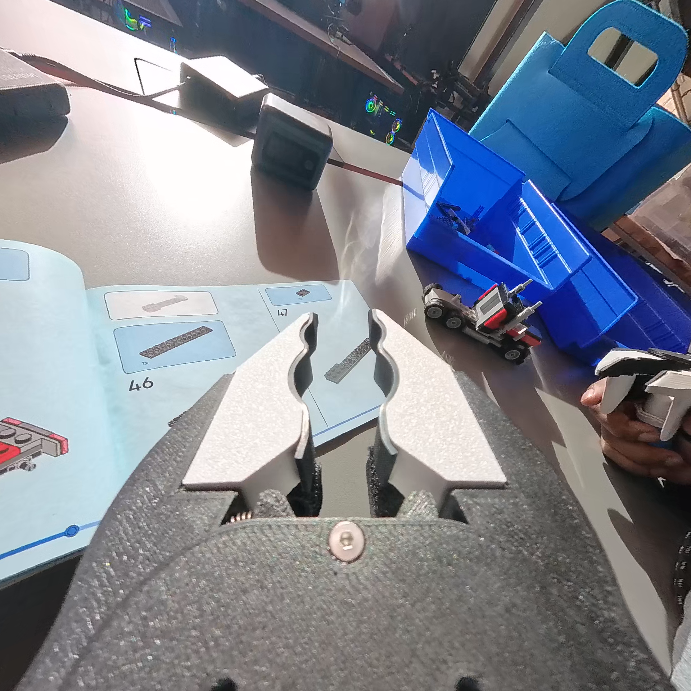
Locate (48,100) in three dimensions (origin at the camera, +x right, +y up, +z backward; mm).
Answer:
(-215, 177, -210)

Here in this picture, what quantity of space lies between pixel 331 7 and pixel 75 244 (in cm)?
273.7

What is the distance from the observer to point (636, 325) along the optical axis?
0.496 metres

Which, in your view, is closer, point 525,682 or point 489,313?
point 525,682

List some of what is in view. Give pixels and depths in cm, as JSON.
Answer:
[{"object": "light blue instruction booklet", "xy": [157, 355], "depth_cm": 15.4}, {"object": "black box", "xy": [291, 149], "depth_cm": 30.3}, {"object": "blue felt bag", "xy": [598, 112], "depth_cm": 48.0}]

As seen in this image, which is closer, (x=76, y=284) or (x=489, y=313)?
(x=76, y=284)

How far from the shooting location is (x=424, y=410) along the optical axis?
8.1cm

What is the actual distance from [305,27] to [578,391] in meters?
2.121

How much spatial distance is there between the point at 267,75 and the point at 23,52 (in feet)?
7.771

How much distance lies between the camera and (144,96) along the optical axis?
294 millimetres

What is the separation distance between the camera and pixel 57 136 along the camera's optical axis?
0.701 feet

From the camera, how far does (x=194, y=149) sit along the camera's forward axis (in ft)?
0.937

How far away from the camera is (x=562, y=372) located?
375 millimetres

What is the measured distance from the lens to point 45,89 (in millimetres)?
206

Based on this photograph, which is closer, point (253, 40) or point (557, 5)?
point (253, 40)

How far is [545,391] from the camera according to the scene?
0.327m

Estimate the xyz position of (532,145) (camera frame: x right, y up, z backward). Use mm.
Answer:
(356, 383, -554)

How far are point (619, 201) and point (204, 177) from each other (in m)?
0.691
